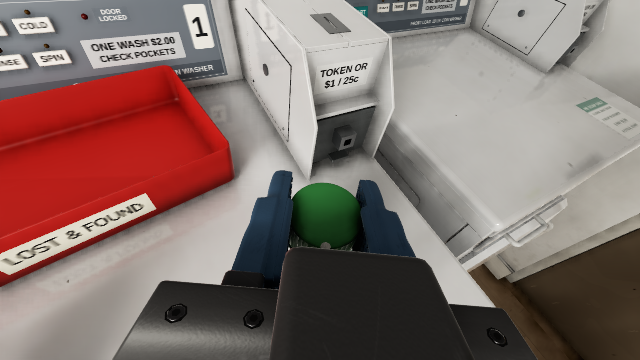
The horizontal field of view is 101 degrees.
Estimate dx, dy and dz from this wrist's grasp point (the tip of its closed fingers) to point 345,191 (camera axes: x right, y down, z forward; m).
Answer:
(0.012, -0.003, -0.018)

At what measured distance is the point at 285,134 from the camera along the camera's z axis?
43.0cm

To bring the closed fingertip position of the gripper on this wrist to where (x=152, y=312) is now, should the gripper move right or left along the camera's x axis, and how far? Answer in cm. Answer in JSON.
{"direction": "left", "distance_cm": 4.0}

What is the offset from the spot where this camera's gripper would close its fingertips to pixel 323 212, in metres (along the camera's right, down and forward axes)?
(0.000, 0.007, -0.028)

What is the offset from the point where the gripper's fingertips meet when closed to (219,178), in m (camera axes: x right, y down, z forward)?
(-0.141, -0.011, 0.209)

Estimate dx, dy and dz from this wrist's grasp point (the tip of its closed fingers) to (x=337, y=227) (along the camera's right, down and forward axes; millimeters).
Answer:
(6, 14, -32)

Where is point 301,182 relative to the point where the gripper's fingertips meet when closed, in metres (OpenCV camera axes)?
(-0.030, -0.005, 0.249)

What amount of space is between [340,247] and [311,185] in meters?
0.04

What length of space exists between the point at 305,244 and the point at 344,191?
3.5cm

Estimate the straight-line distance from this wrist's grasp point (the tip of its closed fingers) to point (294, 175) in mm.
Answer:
260

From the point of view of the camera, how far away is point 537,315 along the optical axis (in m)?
1.26

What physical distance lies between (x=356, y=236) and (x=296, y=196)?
0.117 ft

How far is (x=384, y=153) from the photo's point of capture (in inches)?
23.84

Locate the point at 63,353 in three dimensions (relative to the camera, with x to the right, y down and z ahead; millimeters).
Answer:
(-242, 164, 250)

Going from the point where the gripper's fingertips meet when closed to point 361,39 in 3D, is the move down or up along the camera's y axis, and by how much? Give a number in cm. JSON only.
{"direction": "up", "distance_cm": 18.1}

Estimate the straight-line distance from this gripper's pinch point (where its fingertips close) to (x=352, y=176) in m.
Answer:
0.28

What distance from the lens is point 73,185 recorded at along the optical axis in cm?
35.1

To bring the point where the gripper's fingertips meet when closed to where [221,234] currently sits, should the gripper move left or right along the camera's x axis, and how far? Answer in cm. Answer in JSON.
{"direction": "left", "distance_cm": 12.9}

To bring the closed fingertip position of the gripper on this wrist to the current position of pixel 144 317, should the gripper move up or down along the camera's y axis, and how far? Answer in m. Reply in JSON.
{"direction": "down", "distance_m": 0.022}

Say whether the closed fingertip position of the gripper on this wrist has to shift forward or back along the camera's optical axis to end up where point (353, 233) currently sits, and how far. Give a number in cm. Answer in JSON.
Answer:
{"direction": "back", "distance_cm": 3.3}
